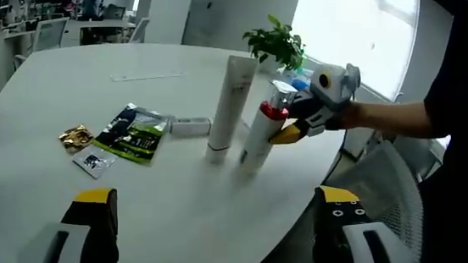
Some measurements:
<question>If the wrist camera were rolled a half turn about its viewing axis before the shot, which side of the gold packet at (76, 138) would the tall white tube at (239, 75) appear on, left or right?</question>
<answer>Left</answer>
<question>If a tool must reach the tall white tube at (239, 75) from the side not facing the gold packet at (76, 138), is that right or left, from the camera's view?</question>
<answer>Right</answer>
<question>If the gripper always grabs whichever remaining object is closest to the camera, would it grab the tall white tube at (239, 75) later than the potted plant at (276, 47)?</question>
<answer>No</answer>
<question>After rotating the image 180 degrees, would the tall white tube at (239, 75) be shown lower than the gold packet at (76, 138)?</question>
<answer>Yes</answer>
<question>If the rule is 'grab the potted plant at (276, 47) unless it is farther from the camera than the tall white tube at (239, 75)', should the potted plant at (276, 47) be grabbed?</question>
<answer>No</answer>
